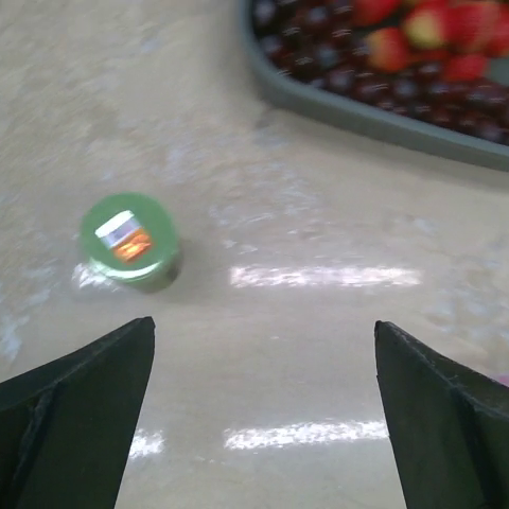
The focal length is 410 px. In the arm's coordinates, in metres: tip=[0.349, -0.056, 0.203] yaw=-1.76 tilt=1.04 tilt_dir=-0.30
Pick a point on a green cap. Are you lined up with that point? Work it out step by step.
Green cap: pixel (128, 235)
Going straight down, the gripper lands at: (228, 332)
Gap right in the picture ~ -0.060 m
Gap up in the picture ~ 0.048 m
Picture right, in the arm's axes = (cos(yaw), sin(yaw)) = (cos(-1.76), sin(-1.76)) = (-0.188, -0.982)
Picture up, in the arm's axes = (-sin(yaw), cos(yaw)) = (0.982, -0.188)
Move = gap right * picture right + gap up * picture up = -0.060 * (-0.188, -0.982) + 0.048 * (0.982, -0.188) = (0.058, 0.050) m
Goal = tip + move = (0.349, -0.056) + (0.058, 0.050) = (0.407, -0.006) m
Length of the move = sqrt(0.058**2 + 0.050**2) = 0.077 m
Lined up (within 0.02 m)? 0.077 >= 0.02, so no
